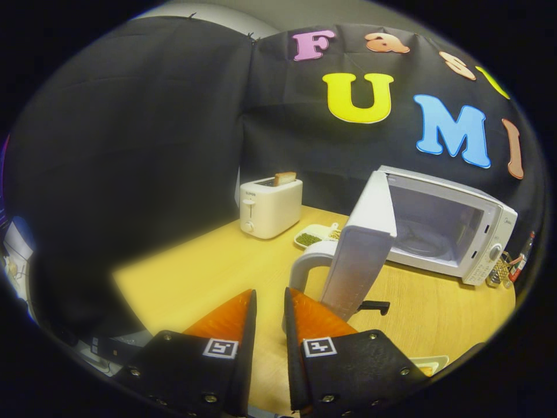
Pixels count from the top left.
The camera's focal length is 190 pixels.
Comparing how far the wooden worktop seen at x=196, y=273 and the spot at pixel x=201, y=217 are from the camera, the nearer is the wooden worktop seen at x=196, y=273.
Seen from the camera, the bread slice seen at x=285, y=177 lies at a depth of 53.4 centimeters.
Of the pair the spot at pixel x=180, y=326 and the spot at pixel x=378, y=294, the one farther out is the spot at pixel x=378, y=294.
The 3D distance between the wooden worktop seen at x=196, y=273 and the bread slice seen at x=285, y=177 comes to 36.7 centimeters.
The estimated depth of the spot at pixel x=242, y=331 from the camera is 7.9 centimeters.
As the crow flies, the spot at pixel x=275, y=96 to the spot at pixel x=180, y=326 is 102.6 centimeters.
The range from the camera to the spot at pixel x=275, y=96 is 77.8 centimeters.
